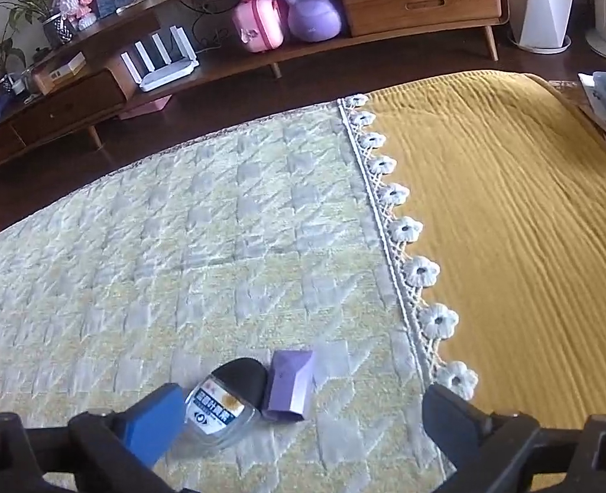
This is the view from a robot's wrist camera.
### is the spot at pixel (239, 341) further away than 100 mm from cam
yes

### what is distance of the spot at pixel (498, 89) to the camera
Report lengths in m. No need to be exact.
0.34 m

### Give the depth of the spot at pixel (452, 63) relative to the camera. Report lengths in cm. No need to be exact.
132 cm

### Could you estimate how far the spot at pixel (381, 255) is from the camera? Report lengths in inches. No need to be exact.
10 in

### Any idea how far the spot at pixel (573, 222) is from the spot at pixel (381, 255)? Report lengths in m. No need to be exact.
0.13 m

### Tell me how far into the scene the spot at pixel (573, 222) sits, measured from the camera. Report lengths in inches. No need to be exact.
9 in

